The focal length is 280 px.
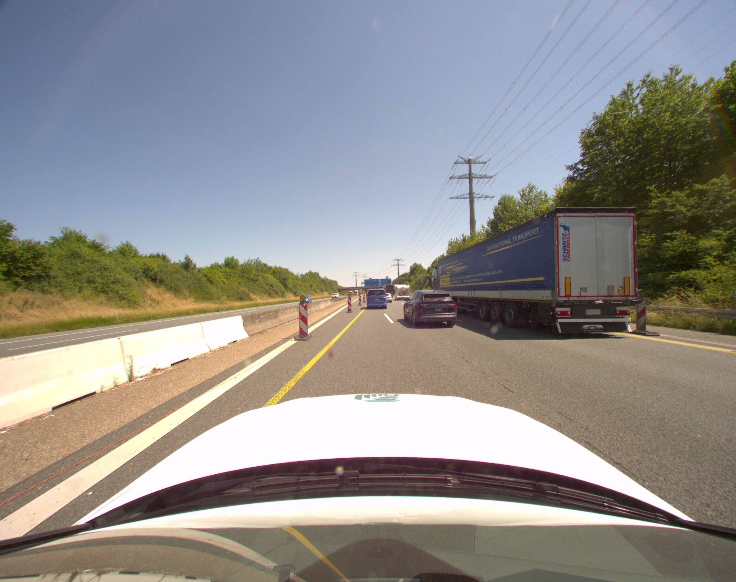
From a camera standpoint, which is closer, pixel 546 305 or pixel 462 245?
pixel 546 305

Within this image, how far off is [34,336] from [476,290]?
88.3ft

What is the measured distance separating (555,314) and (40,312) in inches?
1362

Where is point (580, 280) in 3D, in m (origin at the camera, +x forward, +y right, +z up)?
(7.99, 6.01, 0.24)

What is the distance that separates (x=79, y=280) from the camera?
27392 mm

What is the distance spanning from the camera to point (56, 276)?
83.3ft

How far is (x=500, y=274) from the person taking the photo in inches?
472

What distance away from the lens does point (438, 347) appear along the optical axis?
24.7 feet

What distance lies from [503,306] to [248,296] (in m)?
55.1

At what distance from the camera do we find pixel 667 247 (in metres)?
13.5

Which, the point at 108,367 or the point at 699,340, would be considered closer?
the point at 108,367

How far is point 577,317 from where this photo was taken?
8.22 m

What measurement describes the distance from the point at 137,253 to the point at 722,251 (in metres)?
61.9

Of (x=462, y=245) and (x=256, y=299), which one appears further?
(x=256, y=299)

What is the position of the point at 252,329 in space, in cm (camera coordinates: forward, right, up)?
(1058, -465, -151)

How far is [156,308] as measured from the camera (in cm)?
3157

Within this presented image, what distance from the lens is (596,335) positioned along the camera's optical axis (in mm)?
9073

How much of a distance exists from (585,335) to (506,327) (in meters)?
2.88

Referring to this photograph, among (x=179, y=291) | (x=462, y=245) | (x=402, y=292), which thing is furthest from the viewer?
(x=462, y=245)

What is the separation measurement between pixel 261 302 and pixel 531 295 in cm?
5468

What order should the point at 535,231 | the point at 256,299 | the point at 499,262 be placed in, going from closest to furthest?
1. the point at 535,231
2. the point at 499,262
3. the point at 256,299

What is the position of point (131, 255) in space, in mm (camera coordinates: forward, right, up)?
(43298, -37993, 5244)

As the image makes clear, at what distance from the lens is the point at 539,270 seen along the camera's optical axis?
30.4ft
